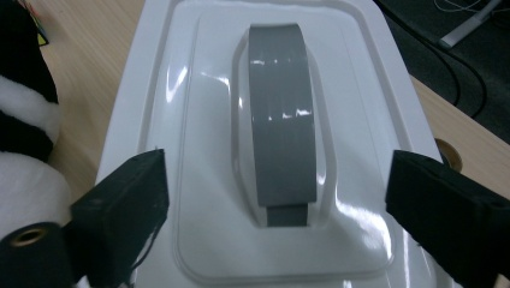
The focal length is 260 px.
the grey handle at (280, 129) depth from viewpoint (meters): 0.106
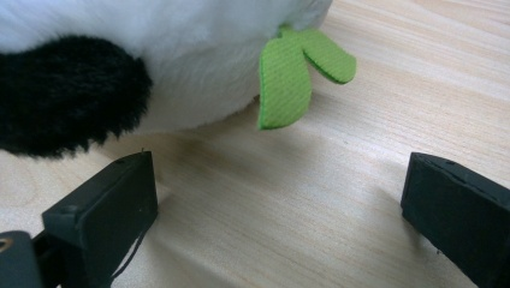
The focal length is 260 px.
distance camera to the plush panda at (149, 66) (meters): 0.061
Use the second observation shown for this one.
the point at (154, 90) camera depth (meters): 0.067
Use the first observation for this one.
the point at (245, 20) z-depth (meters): 0.183
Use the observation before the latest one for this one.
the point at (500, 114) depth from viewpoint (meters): 1.202
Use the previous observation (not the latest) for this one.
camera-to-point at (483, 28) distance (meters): 1.479
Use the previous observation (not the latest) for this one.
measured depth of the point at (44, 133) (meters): 0.213
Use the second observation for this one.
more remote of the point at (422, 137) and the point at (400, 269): point at (422, 137)
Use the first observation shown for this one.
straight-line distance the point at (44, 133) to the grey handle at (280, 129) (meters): 0.213
